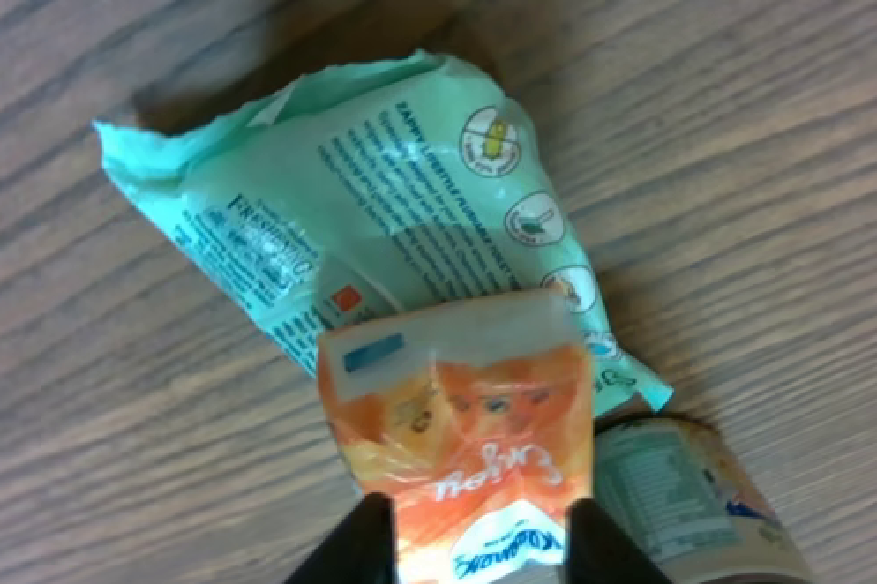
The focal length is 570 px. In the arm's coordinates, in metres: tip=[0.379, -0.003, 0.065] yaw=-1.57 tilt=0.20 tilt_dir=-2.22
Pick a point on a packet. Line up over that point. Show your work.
Packet: pixel (454, 380)
Spot straight below the gripper: (469, 435)
Gap right in the picture ~ -0.002 m
Gap up in the picture ~ 0.012 m
Picture right, in the arm's axes = (cos(yaw), sin(yaw)) = (cos(-1.57), sin(-1.57)) = (0.001, -1.000)
Picture up, in the arm's axes = (-sin(yaw), cos(yaw)) = (1.000, 0.001)
Move = gap right * picture right + gap up * picture up = -0.002 * (0.001, -1.000) + 0.012 * (1.000, 0.001) = (0.012, 0.002) m
Target = tip + move = (0.379, -0.003) + (0.012, 0.002) = (0.391, -0.001) m
Distance to move = sqrt(0.012**2 + 0.002**2) = 0.012 m
Lined up to begin with (within 0.02 m)? 0.012 < 0.02, so yes
